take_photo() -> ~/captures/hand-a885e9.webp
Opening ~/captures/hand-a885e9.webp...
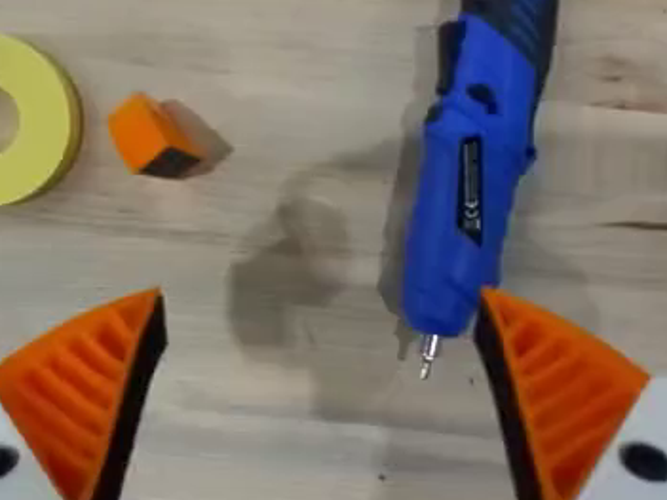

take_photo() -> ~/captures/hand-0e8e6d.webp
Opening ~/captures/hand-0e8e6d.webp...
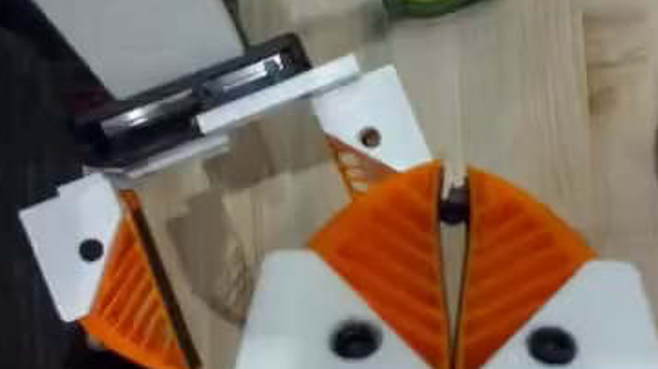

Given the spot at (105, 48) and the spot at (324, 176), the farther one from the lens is the spot at (324, 176).
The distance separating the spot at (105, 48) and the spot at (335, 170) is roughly 9 inches.
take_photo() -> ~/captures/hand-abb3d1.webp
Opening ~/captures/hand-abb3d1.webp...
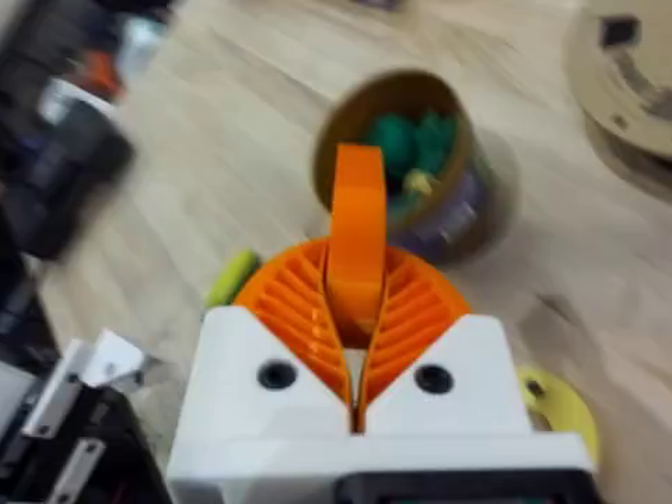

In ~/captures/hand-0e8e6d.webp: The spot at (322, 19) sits 19 inches from the camera.
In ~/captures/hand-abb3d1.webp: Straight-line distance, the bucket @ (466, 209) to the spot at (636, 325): 6 inches.
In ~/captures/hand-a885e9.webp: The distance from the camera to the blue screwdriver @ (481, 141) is 13 inches.
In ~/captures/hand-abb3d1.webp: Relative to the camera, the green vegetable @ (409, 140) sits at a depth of 17 inches.
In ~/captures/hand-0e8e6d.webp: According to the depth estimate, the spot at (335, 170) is 19 inches from the camera.
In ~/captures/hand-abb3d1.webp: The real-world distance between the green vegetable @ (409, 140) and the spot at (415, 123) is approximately 1 inch.
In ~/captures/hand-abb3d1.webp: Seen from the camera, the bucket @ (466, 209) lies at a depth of 16 inches.
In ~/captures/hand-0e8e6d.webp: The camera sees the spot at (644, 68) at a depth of 18 inches.
